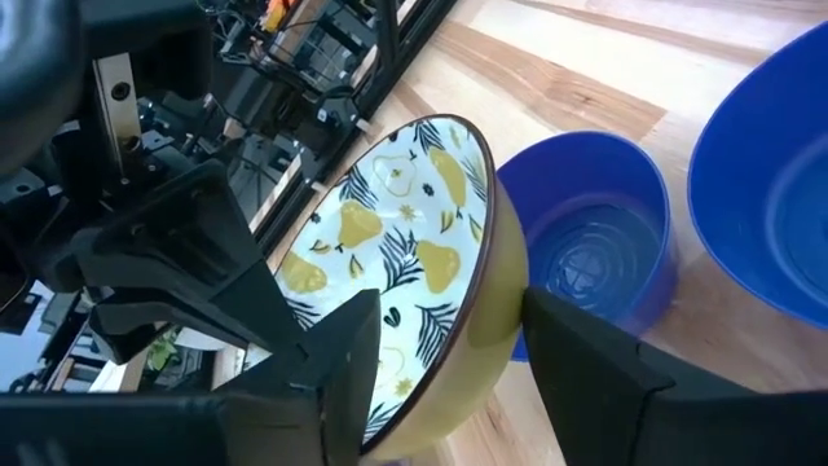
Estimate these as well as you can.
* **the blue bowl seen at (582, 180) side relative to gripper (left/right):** Right.
